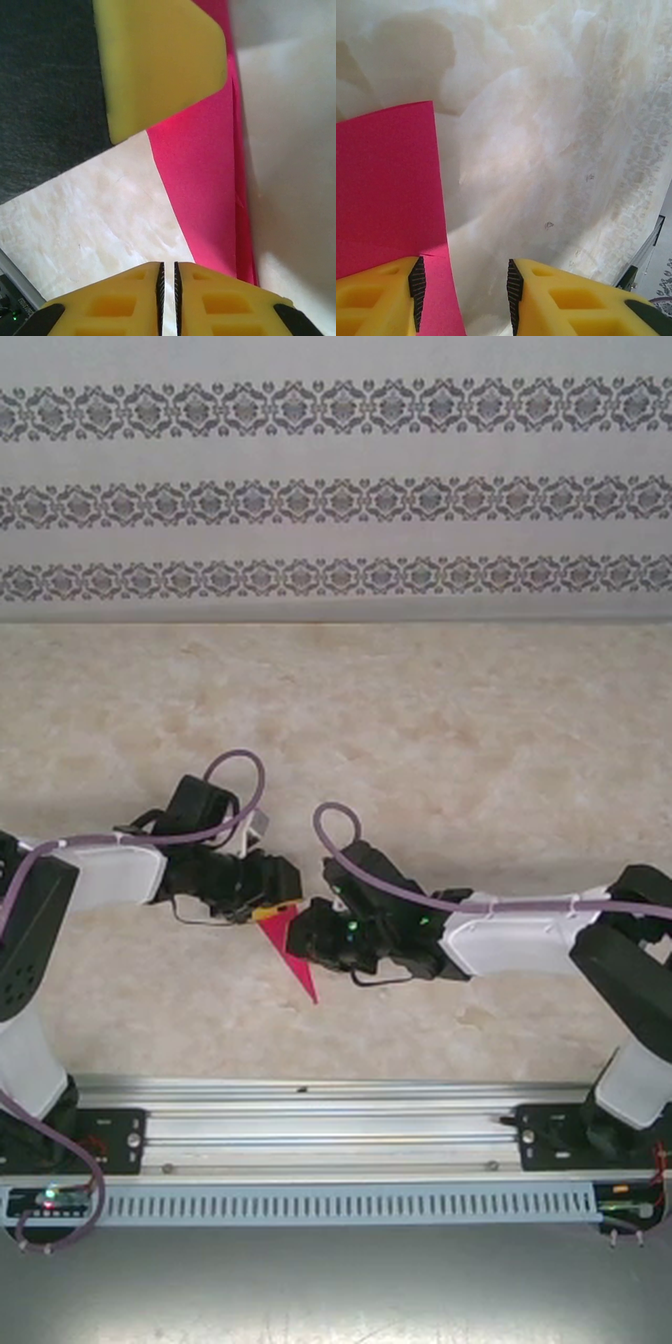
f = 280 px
1. From the wrist camera, does the paper at (x=343, y=182) show up left or right of the gripper?
Pretty sure it's left.
2. Please report the up or down distance, in the wrist camera image, between the gripper's pointing line and the paper at (x=343, y=182).
Nudge it 4.0 centimeters up.
